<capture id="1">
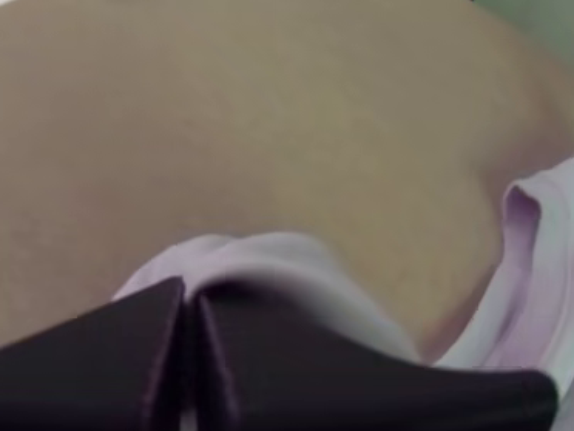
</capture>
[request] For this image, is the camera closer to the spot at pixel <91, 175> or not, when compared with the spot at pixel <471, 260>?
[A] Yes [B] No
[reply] [A] Yes
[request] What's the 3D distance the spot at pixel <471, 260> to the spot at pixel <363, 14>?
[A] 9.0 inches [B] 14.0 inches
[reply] [A] 9.0 inches
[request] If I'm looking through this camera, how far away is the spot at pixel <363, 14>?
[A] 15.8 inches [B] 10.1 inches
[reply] [A] 15.8 inches
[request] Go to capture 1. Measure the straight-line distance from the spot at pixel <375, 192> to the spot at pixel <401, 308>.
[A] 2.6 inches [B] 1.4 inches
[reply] [A] 2.6 inches
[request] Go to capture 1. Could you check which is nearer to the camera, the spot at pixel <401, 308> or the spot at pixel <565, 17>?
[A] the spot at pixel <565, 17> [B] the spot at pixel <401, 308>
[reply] [B] the spot at pixel <401, 308>
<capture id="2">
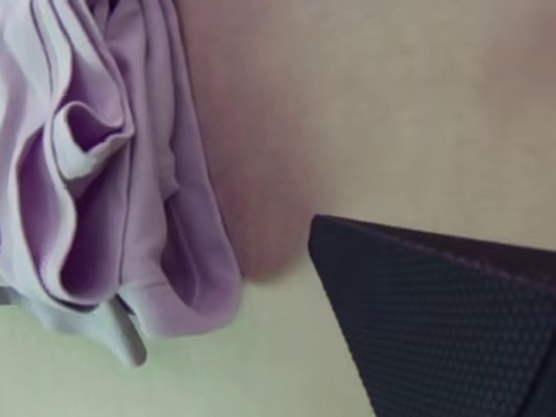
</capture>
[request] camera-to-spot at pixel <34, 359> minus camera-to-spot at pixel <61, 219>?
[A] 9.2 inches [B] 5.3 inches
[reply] [B] 5.3 inches
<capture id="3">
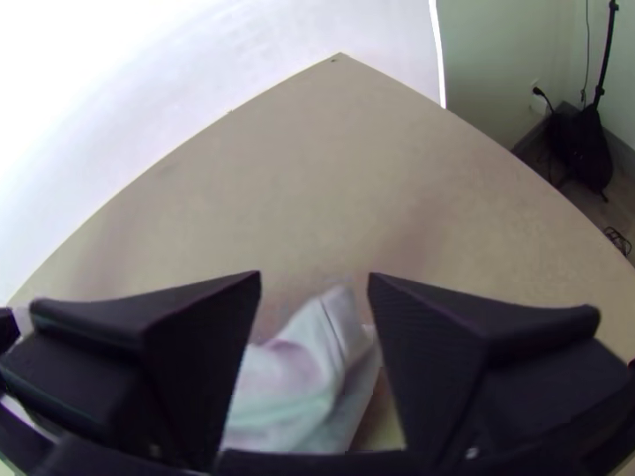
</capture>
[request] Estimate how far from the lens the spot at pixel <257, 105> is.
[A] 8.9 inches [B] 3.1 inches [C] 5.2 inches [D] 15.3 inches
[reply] [D] 15.3 inches
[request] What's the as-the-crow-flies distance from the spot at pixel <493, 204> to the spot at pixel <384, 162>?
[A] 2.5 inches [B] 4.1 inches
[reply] [B] 4.1 inches
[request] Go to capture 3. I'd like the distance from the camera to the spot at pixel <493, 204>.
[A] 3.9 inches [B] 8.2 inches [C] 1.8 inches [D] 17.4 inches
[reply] [B] 8.2 inches
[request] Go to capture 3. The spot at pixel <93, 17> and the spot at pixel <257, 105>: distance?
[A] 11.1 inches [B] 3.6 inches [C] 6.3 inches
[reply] [A] 11.1 inches
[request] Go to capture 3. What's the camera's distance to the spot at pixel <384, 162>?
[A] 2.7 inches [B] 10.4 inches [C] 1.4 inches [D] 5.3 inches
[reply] [B] 10.4 inches
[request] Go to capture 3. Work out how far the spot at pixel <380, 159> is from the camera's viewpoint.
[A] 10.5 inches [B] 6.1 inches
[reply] [A] 10.5 inches
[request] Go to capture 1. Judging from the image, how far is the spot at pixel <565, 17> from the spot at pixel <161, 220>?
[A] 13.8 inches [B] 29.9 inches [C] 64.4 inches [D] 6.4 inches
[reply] [C] 64.4 inches
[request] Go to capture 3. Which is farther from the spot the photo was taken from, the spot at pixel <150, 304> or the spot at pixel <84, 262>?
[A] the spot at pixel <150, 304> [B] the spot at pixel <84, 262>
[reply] [B] the spot at pixel <84, 262>
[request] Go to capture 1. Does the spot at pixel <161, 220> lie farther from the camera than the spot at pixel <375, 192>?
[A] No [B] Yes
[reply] [A] No
